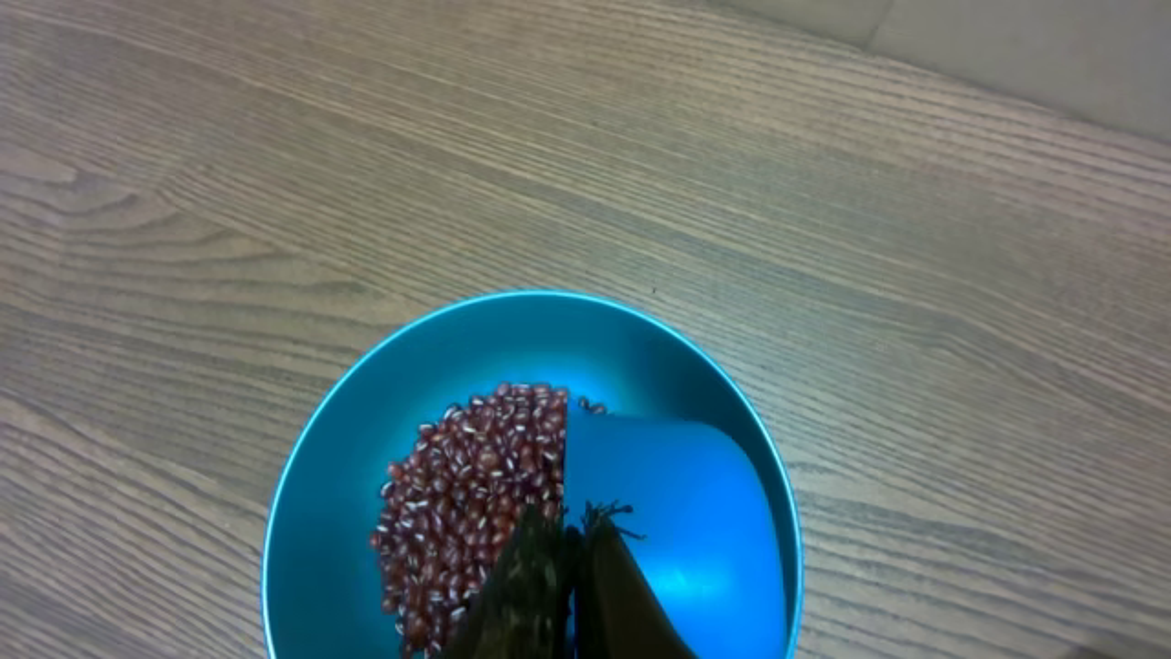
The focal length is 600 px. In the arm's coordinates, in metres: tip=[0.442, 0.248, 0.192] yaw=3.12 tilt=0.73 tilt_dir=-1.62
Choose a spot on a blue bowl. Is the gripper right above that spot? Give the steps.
Blue bowl: pixel (571, 339)
Going straight down, the gripper lands at: (573, 520)
Error right in the image ≈ -0.001 m
Error up in the image ≈ 0.069 m
Image right, in the arm's axes = (cos(yaw), sin(yaw)) = (cos(3.12), sin(3.12)) = (-1.000, 0.022)
Image up, in the arm's axes = (-sin(yaw), cos(yaw)) = (-0.022, -1.000)
Move = error right · image right + error up · image up = -0.001 · (-1.000, 0.022) + 0.069 · (-0.022, -1.000) = (-0.001, -0.069) m
New position = tip + move = (0.442, 0.248) + (-0.001, -0.069) = (0.441, 0.179) m
Distance to move = √((-0.001)² + (-0.069)²) = 0.069 m
Lined up (within 0.02 m)? 0.069 ≥ 0.02, so no
